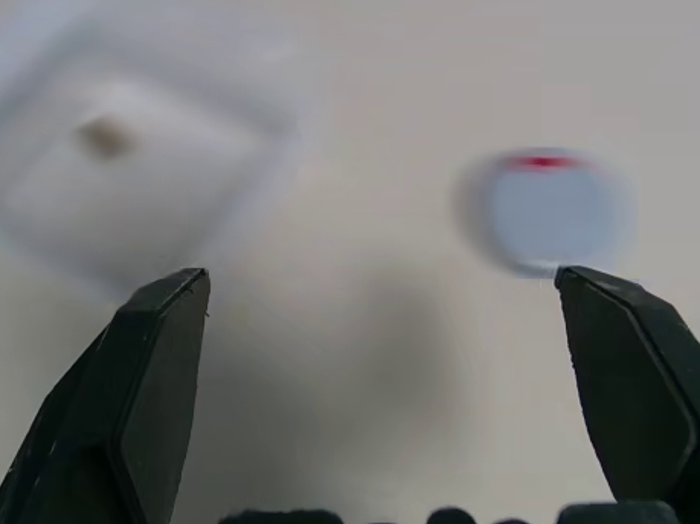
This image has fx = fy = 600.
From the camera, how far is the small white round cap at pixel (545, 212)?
about 211 mm

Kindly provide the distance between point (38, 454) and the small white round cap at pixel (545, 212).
about 178 mm

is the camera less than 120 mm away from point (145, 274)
no

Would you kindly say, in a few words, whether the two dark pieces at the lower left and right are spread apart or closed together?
Spread apart

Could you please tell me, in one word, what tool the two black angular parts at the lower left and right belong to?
Gripper

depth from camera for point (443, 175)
about 220 mm

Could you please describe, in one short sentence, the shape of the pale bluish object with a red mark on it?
It is round.

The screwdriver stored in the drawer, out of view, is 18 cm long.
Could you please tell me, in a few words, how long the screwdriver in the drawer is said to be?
18 cm

